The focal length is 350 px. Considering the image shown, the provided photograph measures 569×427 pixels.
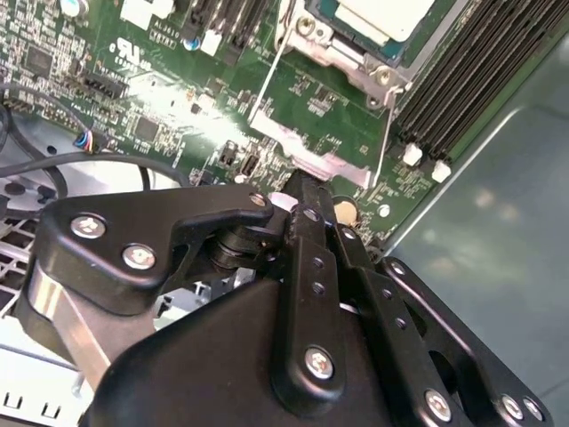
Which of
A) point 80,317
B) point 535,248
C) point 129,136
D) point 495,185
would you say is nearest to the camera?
point 80,317

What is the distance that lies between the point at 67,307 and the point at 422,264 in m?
0.18

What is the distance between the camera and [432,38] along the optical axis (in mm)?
170

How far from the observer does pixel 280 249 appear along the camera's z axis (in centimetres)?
11.7

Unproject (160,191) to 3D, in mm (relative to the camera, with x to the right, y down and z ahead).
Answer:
(-32, -5, 92)

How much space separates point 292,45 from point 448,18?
7.5 cm

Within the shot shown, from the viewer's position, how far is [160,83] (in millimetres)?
181

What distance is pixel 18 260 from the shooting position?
188 millimetres

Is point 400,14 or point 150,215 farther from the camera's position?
point 400,14

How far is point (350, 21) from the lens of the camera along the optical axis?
161 mm

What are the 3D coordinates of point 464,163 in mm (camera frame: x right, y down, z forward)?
(104, -28, 200)

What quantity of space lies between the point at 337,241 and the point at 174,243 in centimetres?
6.3

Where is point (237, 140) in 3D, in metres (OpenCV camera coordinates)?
(-0.025, -0.040, 0.197)

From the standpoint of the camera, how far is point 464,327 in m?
0.10

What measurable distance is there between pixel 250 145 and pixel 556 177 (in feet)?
0.48

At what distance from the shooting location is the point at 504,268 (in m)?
0.15

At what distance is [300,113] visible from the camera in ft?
0.62

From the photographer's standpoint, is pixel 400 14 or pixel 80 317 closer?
pixel 80 317

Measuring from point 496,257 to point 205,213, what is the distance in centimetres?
13.4

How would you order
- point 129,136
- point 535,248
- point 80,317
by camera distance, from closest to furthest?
point 80,317 → point 535,248 → point 129,136

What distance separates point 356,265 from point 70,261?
0.257ft

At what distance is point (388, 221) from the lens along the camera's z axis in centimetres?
22.6

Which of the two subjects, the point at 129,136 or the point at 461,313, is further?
the point at 129,136
